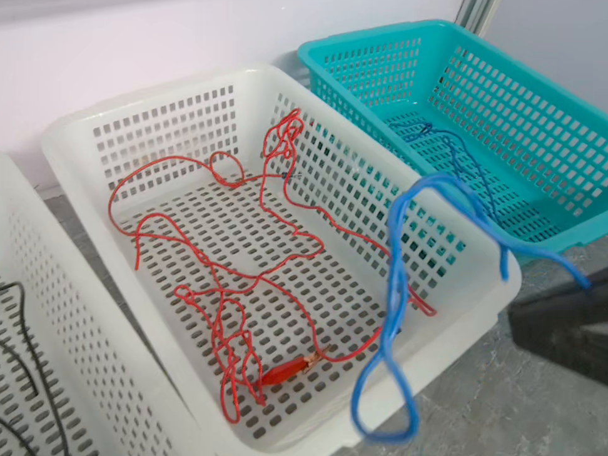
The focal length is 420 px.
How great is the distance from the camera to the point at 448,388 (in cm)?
38.2

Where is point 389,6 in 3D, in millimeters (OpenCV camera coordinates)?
(111, -286, 627)

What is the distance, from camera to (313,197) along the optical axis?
0.469m

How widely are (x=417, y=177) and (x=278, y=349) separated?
185 mm

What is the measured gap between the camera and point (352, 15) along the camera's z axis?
23.58 inches

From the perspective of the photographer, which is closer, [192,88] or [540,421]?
[540,421]

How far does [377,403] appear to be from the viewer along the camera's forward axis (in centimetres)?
24.9

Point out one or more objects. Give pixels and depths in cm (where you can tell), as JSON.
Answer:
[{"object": "red cable", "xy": [288, 371]}, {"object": "teal basket", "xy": [543, 141], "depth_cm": 56.4}]

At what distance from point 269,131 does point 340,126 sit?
0.259 feet

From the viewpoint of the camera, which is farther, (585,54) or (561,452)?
(585,54)

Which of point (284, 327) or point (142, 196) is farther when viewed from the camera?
point (142, 196)

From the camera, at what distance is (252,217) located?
464 millimetres

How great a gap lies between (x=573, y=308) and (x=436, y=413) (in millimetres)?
224

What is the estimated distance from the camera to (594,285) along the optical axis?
176 millimetres

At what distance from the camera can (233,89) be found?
1.564 ft

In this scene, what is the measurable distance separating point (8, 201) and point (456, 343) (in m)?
0.353

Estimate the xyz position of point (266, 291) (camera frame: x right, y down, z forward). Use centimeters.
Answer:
(-3.9, 5.8, 40.6)

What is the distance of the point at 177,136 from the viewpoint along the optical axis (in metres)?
0.455
